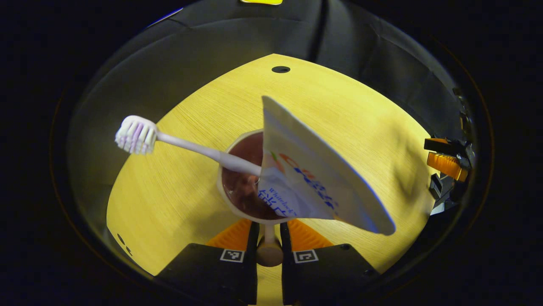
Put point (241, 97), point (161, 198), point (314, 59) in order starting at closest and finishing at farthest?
1. point (161, 198)
2. point (241, 97)
3. point (314, 59)

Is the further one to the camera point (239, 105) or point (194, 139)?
point (239, 105)

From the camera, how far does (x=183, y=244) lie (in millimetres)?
155

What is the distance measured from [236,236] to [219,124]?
22.4cm

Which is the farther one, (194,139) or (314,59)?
(314,59)

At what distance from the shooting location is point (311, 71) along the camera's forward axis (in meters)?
0.308

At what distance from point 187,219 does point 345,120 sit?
0.367 meters

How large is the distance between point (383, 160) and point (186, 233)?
1.326 ft

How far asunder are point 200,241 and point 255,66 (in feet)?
1.638

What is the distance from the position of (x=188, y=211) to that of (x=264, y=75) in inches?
15.38

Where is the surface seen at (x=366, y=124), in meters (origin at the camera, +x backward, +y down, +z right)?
(-0.236, -0.077, 0.208)

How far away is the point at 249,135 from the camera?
0.099 metres

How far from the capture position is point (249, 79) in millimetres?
300

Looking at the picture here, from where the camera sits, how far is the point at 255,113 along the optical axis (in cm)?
25.3

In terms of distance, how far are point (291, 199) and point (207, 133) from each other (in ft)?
0.758

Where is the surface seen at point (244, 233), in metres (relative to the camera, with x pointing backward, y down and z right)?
(-0.092, 0.070, -0.022)

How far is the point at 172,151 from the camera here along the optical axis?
0.734 feet

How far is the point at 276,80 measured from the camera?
294mm

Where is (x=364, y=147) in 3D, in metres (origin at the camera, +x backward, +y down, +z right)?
(-0.219, -0.020, 0.181)

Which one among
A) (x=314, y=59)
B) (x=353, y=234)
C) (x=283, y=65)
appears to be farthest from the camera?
(x=314, y=59)

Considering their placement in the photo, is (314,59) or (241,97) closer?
(241,97)

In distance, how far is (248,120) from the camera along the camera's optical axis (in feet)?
0.807

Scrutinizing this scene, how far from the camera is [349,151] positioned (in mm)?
218
